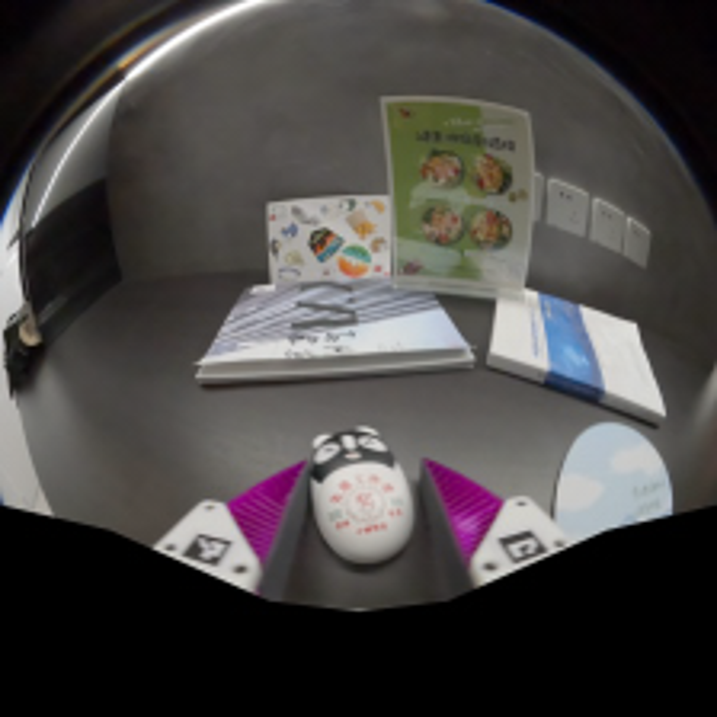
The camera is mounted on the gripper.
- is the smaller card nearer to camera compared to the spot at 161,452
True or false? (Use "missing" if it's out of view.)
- false
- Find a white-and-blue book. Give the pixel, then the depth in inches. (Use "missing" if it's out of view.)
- 580,347, 11 inches
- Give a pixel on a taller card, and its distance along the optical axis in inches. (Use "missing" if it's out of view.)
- 459,193, 13 inches
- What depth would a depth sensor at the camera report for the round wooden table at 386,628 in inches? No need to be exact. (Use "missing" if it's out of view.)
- missing
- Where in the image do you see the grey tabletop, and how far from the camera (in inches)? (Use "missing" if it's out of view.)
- 145,433, 8 inches
